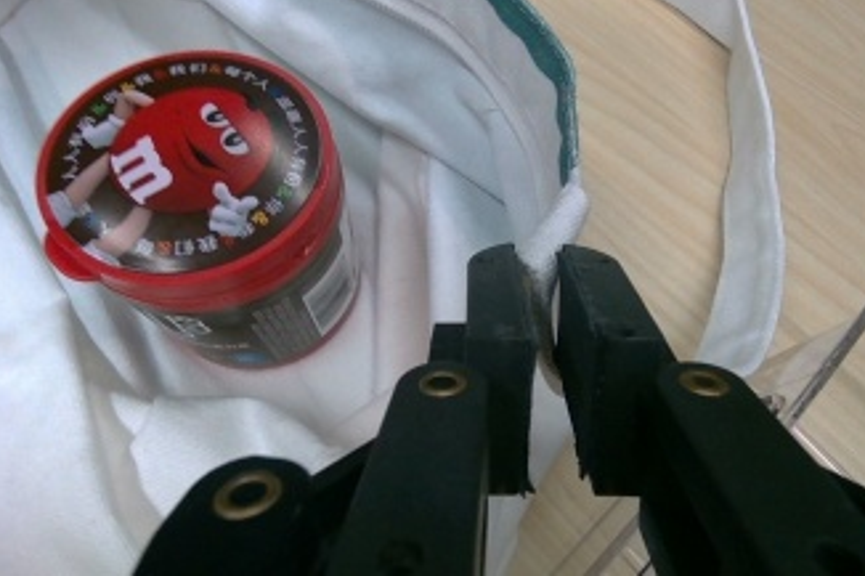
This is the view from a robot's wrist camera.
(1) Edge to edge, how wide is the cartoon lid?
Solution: 2.4 inches
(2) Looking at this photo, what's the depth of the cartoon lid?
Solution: 5.0 inches
